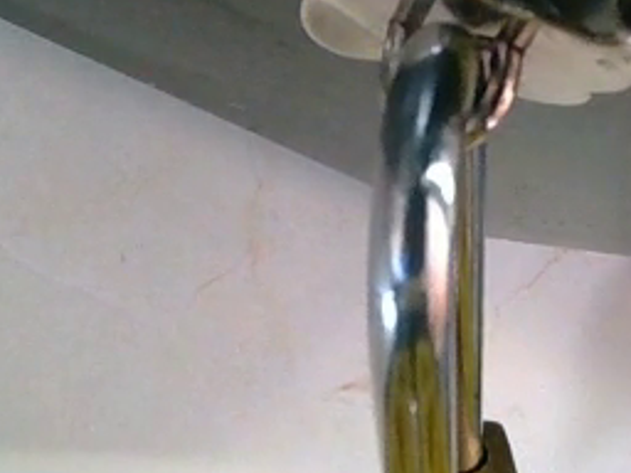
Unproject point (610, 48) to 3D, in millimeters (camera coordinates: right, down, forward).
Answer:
(19, -12, 60)

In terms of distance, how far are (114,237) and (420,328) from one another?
80 millimetres

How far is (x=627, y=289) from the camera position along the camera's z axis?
0.273 meters

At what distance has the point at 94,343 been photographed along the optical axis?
0.430 ft

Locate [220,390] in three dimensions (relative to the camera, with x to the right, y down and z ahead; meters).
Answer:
(-0.014, 0.023, 0.151)

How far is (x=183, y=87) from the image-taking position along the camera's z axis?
11.8 cm

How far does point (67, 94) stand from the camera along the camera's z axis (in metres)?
0.121

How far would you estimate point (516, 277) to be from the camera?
8.59 inches

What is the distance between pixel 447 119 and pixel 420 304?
0.036 ft

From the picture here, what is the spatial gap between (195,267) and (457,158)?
89 mm

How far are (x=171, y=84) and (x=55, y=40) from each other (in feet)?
0.046

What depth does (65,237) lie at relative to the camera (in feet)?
0.408

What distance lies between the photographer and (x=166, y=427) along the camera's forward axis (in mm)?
143

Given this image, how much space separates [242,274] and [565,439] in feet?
0.466

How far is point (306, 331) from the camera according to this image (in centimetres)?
16.4

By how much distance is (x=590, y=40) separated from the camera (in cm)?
5.9

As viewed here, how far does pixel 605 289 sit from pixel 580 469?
0.173 ft

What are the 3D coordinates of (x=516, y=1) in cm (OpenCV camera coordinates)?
(1.2, -1.4, 5.7)
